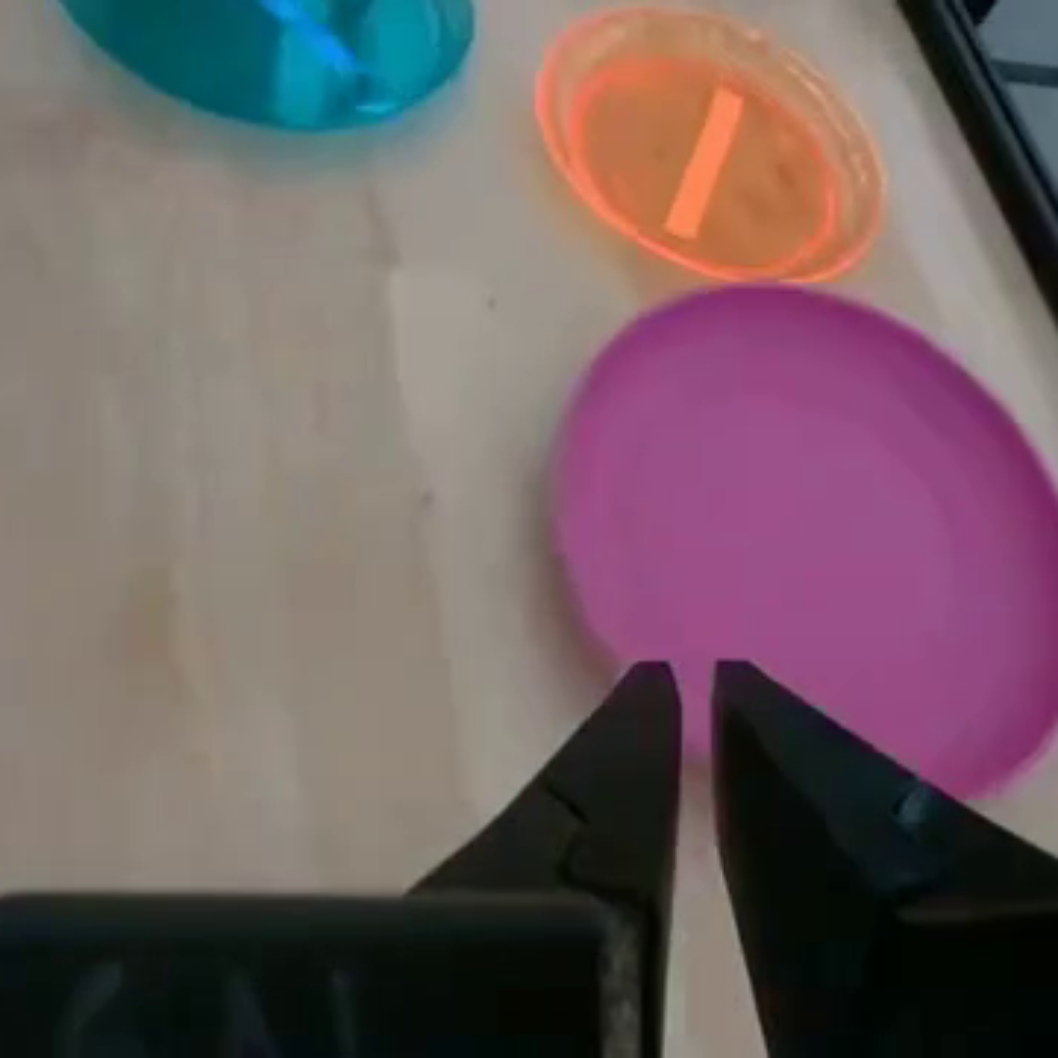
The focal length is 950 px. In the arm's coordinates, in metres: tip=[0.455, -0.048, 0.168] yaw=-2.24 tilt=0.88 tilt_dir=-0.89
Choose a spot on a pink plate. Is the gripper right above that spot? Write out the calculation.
Pink plate: at (815, 530)
Going straight down, the gripper lands at: (475, 890)
Offset right in the picture ≈ 0.111 m
Offset up in the picture ≈ 0.122 m
Picture right, in the arm's axes = (cos(yaw), sin(yaw)) = (cos(-2.24), sin(-2.24)) = (-0.620, -0.784)
Picture up, in the arm's axes = (-sin(yaw), cos(yaw)) = (0.784, -0.620)
Move = offset right * picture right + offset up * picture up = 0.111 * (-0.620, -0.784) + 0.122 * (0.784, -0.620) = (0.027, -0.163) m
New position = tip + move = (0.455, -0.048) + (0.027, -0.163) = (0.482, -0.211) m
Length of the move = sqrt(0.027^2 + (-0.163)^2) = 0.165 m
Lined up (within 0.02 m)? 0.165 >= 0.02, so no
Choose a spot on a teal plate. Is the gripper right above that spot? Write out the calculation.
Teal plate: at (286, 63)
Going straight down, the gripper lands at: (475, 890)
Offset right in the picture ≈ -0.091 m
Offset up in the picture ≈ 0.283 m
Picture right, in the arm's axes = (cos(yaw), sin(yaw)) = (cos(-2.24), sin(-2.24)) = (-0.620, -0.784)
Picture up, in the arm's axes = (-sin(yaw), cos(yaw)) = (0.784, -0.620)
Move = offset right * picture right + offset up * picture up = -0.091 * (-0.620, -0.784) + 0.283 * (0.784, -0.620) = (0.278, -0.104) m
New position = tip + move = (0.455, -0.048) + (0.278, -0.104) = (0.733, -0.152) m
Length of the move = sqrt(0.278^2 + (-0.104)^2) = 0.297 m
Lined up (within 0.02 m)? 0.297 >= 0.02, so no
